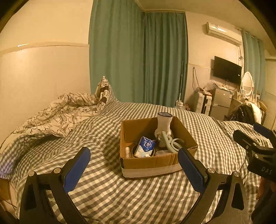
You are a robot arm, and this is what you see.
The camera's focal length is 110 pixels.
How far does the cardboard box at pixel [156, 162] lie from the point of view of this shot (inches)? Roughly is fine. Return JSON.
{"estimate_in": 10}
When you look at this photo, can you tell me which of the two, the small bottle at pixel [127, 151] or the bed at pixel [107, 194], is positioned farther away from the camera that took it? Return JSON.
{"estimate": "small bottle"}
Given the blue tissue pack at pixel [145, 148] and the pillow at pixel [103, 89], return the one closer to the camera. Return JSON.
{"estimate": "blue tissue pack"}
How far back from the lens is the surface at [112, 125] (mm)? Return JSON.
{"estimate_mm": 515}
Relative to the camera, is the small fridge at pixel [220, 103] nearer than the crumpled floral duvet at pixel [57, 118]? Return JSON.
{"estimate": false}
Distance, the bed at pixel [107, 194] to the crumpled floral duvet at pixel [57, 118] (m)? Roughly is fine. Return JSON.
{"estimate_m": 0.48}
